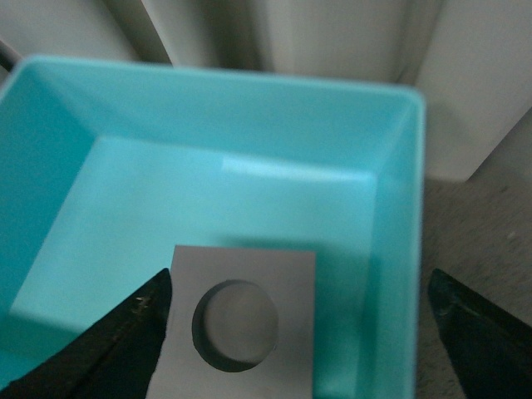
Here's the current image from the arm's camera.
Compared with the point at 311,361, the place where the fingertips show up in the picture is higher.
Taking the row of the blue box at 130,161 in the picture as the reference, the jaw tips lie below it.
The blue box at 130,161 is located 29.1 cm from the end effector's fingertips.
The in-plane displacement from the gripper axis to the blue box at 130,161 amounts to 15.0 cm to the left and 6.4 cm down.
